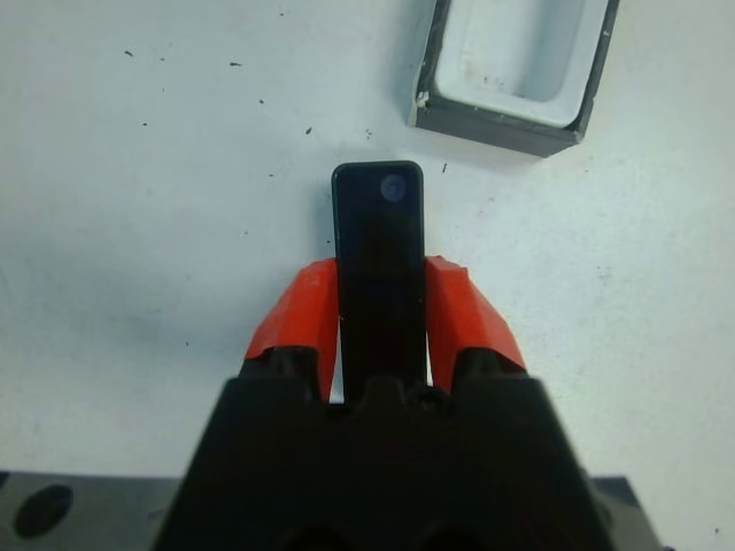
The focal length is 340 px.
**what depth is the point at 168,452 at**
approx. 13.1 centimetres

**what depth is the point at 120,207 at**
approx. 11.4 centimetres

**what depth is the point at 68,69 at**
approx. 10.6 centimetres

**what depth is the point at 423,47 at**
approx. 10.9 centimetres

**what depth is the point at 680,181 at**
approx. 11.8 centimetres

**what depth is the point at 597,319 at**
approx. 12.7 centimetres

